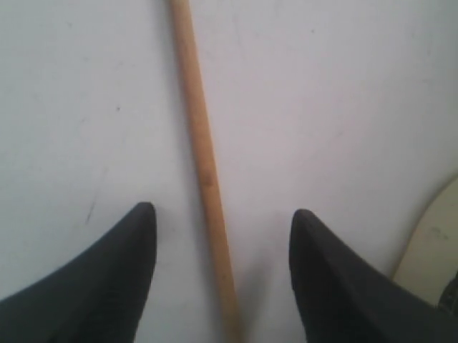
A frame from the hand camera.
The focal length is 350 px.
The end effector points straight at the wooden stick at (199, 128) after shifting 9 millimeters to the left and 40 millimeters up.
Projected onto the approach axis, the distance from the fingertips to the wooden stick comes to 12 millimeters.
